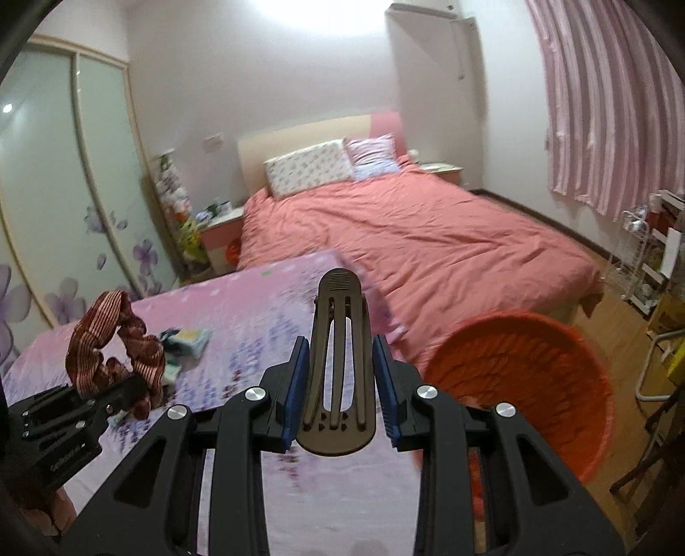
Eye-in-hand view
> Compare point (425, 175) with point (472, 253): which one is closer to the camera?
Point (472, 253)
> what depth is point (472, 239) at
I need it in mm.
988 millimetres
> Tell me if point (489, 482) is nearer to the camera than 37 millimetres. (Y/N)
N
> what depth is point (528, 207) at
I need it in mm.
2122 millimetres
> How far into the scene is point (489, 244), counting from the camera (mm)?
927 millimetres
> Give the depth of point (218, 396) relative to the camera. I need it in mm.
272 millimetres
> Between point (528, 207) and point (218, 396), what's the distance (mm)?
2888 millimetres
